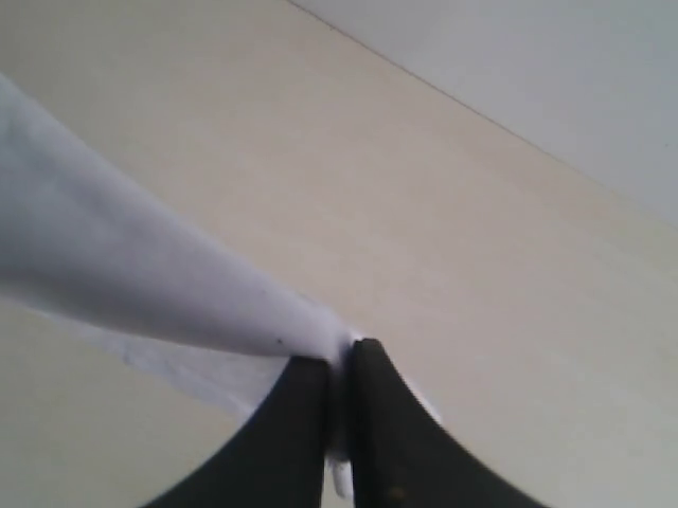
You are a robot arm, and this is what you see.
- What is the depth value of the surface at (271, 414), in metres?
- 0.084 metres
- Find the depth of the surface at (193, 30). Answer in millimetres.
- 492 millimetres
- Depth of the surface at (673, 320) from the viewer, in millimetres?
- 453 millimetres
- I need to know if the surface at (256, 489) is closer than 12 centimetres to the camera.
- yes
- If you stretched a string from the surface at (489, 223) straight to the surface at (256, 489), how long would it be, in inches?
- 16.8 inches
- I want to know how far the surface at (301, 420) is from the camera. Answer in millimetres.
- 82 millimetres
